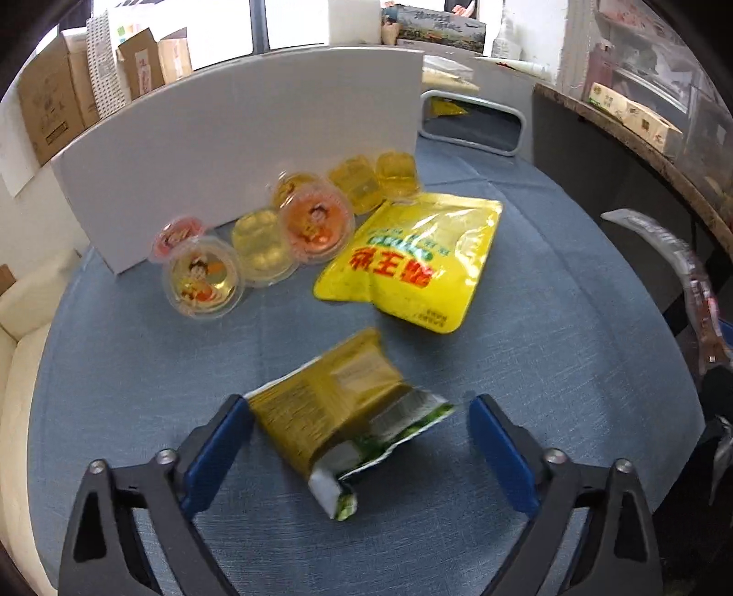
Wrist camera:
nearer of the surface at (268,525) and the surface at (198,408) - The surface at (268,525).
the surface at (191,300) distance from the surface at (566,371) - 21cm.
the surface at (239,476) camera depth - 10cm.
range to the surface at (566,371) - 12cm.
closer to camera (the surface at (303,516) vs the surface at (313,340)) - The surface at (303,516).
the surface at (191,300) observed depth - 13cm.
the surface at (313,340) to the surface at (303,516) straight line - 8cm.
